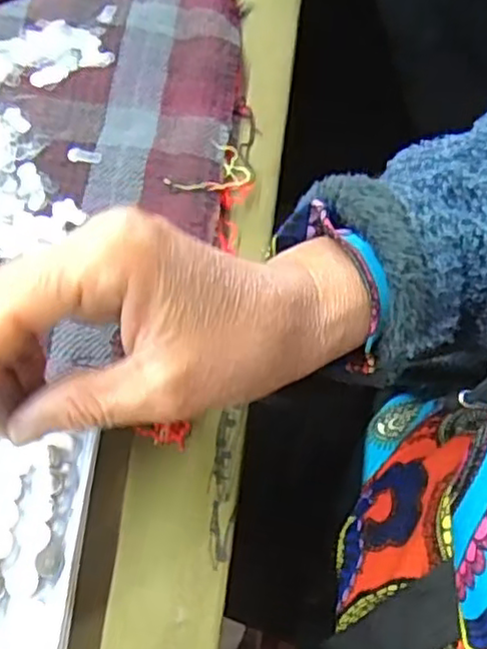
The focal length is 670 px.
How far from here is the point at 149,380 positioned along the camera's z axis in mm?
217

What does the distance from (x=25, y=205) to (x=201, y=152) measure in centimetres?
10.0

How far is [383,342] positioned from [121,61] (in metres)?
0.253

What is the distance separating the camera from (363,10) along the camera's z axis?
0.765 metres

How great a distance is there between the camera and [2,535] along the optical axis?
0.242m

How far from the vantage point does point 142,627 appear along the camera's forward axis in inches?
9.78

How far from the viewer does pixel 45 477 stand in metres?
0.258

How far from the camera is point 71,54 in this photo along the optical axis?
1.369ft

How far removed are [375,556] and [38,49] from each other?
1.143 feet

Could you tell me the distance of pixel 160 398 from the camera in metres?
0.218

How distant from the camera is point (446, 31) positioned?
80.3cm

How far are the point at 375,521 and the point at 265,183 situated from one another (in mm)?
198

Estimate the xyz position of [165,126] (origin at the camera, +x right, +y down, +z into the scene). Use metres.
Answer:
(-0.045, -0.106, 0.398)

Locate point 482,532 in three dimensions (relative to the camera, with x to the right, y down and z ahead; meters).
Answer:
(0.089, 0.079, 0.246)

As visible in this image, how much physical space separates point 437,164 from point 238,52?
188 mm

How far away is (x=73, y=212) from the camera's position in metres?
0.350

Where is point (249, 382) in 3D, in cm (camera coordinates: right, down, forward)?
(0.1, 2.1, 23.1)
